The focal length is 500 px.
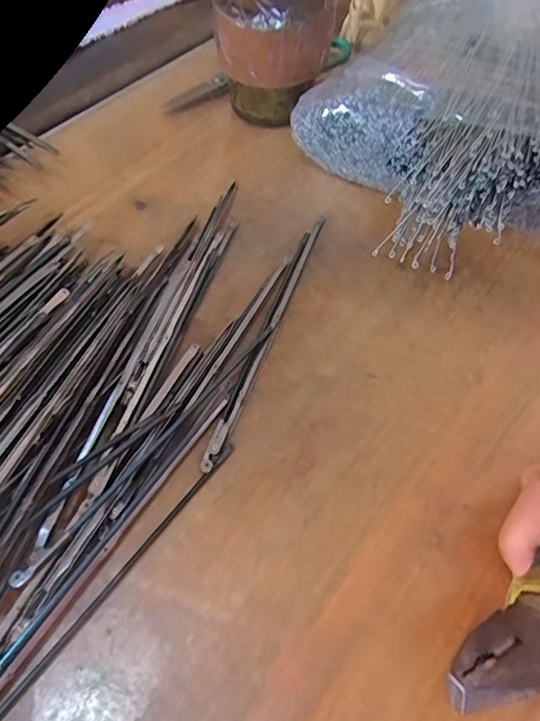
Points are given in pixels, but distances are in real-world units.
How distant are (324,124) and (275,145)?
69mm

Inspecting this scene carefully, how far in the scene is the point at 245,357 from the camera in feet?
0.914

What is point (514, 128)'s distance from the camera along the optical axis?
0.280 meters

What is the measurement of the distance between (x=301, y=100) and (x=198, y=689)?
0.340m

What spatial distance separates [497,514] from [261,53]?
1.043ft

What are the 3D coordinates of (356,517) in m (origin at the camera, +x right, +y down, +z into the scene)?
(0.040, 0.073, 0.239)

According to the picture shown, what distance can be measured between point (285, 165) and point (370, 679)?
325 millimetres

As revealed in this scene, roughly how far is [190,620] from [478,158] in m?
0.267

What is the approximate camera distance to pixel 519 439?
0.266 m

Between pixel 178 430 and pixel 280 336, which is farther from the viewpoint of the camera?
pixel 280 336

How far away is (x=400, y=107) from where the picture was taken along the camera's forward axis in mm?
300

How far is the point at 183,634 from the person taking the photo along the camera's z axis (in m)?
0.211

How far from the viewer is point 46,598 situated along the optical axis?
212 mm

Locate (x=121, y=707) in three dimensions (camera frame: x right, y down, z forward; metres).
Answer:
(-0.058, 0.134, 0.199)

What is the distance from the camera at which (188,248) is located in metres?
0.318

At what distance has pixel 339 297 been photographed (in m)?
0.308

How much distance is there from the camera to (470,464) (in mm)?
256

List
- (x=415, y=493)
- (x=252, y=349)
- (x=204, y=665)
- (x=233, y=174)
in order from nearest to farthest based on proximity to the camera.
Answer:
(x=204, y=665) < (x=415, y=493) < (x=252, y=349) < (x=233, y=174)

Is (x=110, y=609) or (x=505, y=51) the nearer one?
(x=110, y=609)

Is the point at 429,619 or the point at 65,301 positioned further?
the point at 65,301

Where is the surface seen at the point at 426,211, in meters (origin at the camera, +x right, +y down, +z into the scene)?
(0.085, -0.082, 0.274)

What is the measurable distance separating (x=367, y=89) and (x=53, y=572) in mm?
313

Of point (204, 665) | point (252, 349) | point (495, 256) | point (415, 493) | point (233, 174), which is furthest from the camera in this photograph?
point (233, 174)
